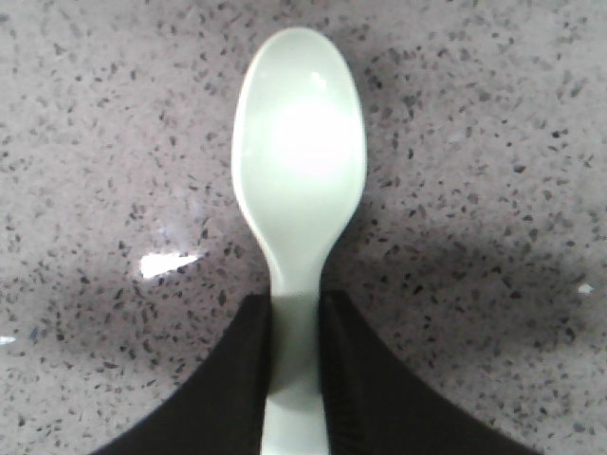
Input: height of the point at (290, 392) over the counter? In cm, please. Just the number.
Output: 2.6
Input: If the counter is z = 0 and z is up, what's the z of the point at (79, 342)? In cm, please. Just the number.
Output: 0.0
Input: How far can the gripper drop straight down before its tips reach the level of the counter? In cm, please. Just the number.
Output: 1.6
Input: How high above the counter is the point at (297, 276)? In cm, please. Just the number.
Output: 1.8
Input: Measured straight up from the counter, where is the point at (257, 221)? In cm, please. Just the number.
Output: 1.6
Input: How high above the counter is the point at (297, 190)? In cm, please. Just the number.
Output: 2.2
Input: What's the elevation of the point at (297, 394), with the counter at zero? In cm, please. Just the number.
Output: 2.7
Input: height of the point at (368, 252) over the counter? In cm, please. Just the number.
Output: 0.0
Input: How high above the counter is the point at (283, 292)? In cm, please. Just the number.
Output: 2.0
